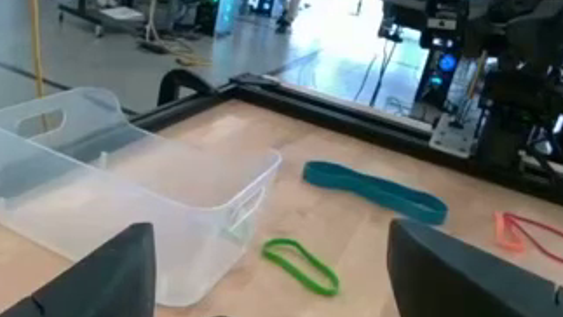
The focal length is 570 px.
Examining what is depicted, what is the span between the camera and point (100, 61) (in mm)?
3682

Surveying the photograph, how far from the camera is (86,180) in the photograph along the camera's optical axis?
1.121 ft

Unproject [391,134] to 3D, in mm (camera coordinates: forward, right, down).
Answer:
(774, 144, -32)

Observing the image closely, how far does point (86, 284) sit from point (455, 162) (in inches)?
28.02

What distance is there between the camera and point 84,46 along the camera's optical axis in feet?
12.989

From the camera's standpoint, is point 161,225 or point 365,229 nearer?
point 161,225

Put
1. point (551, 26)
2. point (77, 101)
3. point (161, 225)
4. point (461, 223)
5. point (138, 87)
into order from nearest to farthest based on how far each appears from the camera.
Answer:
point (161, 225) → point (77, 101) → point (551, 26) → point (461, 223) → point (138, 87)

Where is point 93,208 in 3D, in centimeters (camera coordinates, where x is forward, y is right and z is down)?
(34.9, -12.0, 3.2)

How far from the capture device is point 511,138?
2.379ft

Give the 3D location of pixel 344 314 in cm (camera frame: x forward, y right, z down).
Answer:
(40.9, 4.3, 11.0)

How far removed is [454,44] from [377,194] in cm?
17.3

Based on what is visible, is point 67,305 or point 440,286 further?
point 440,286

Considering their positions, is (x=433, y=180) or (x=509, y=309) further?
(x=433, y=180)

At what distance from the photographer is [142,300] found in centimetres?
9.0

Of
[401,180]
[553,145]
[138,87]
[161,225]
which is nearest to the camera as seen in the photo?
[161,225]

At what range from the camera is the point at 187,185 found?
538mm

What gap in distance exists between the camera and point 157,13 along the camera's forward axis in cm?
476.3

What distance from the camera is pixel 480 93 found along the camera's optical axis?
0.731 m

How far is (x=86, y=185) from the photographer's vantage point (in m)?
0.343

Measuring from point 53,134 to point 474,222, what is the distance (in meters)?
0.425

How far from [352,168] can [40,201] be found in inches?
15.31

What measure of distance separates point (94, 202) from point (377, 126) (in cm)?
52.4

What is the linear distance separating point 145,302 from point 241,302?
30.9 centimetres
